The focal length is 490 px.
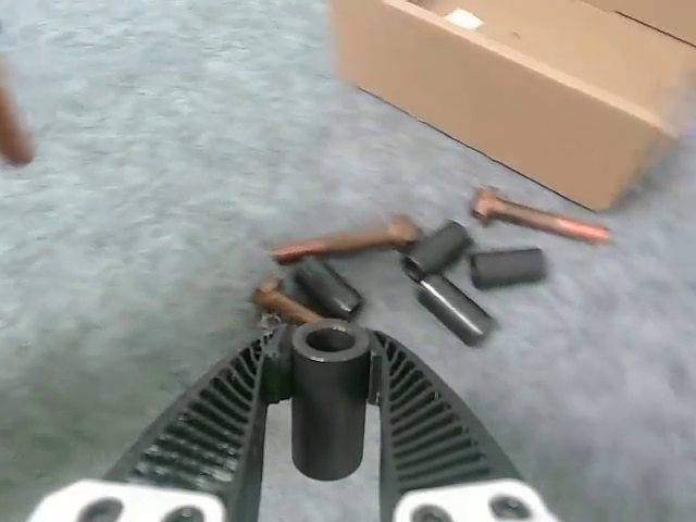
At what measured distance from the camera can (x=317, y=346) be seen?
0.435 feet

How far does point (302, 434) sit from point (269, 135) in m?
0.210

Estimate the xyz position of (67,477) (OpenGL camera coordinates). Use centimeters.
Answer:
(-11.4, -9.3, -20.5)

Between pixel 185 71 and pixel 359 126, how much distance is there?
123 mm

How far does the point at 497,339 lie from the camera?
9.34 inches

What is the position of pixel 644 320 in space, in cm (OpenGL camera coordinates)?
(14.8, -3.2, -24.3)

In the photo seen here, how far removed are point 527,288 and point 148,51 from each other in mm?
285

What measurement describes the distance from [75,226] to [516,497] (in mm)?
258

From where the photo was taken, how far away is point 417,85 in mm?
281

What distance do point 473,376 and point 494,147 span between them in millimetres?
129

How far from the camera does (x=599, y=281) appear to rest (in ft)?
0.833

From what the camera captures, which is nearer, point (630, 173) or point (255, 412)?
point (255, 412)

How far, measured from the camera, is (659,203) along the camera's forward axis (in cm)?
27.9

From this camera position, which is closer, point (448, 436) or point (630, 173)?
point (448, 436)

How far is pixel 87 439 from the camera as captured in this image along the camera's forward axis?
212 mm

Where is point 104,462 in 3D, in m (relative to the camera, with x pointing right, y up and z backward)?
(-0.100, -0.087, -0.208)

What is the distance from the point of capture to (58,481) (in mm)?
204

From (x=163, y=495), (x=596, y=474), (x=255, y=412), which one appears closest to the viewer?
(x=163, y=495)

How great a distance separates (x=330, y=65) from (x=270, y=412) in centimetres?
22.6

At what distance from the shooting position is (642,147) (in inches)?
8.71

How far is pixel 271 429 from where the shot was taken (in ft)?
0.711

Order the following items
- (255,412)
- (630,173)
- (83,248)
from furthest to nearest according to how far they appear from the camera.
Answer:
1. (83,248)
2. (630,173)
3. (255,412)

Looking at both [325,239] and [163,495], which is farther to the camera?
[325,239]
